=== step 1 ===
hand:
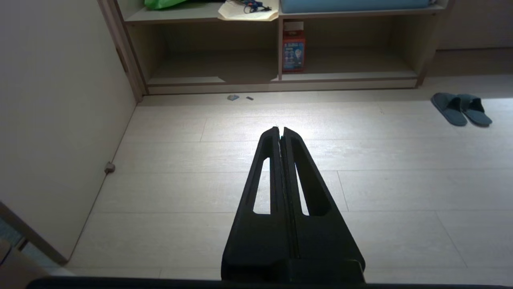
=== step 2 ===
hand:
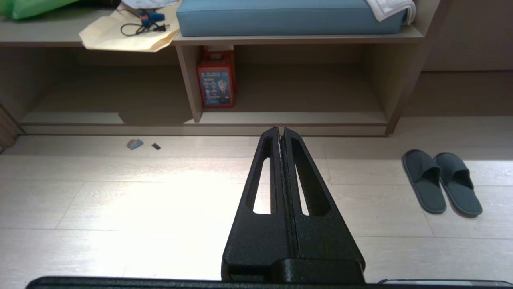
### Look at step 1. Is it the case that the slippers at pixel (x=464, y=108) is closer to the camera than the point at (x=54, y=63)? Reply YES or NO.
NO

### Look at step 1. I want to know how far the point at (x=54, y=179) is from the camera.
806 mm

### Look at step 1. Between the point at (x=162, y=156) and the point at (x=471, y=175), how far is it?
1271 mm

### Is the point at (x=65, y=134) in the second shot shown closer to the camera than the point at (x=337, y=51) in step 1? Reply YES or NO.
YES

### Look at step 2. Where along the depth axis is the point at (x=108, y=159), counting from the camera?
1043 mm

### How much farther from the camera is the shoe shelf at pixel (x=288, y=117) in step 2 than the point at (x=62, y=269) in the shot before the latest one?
295 mm

